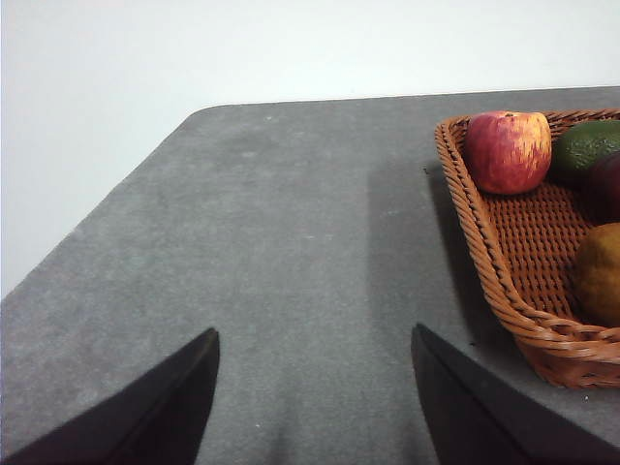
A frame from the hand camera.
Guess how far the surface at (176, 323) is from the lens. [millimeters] 301
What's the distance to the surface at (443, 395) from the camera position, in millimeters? 98
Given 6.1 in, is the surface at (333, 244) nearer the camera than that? No
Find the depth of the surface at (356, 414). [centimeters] 23.3
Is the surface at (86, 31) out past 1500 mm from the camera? No
